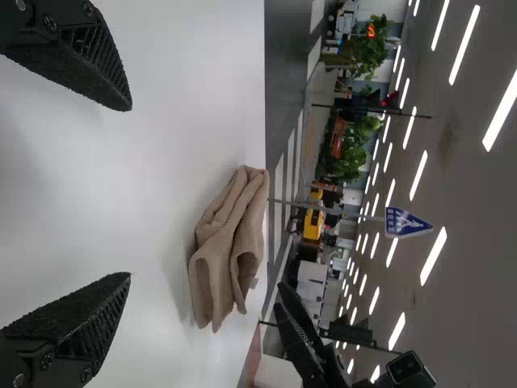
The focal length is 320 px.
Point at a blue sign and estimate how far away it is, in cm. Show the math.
Pixel: (402, 225)
Opposite edges: (385, 222), (427, 222)
Apparent span = 427 - 385 = 42 px
Real span ≈ 44.3 cm
Depth = focal length × real span / apparent span = 320 × 44.3 / 42 = 337.5 cm
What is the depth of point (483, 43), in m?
4.599
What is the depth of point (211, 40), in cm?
36.7
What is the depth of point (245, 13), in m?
0.452
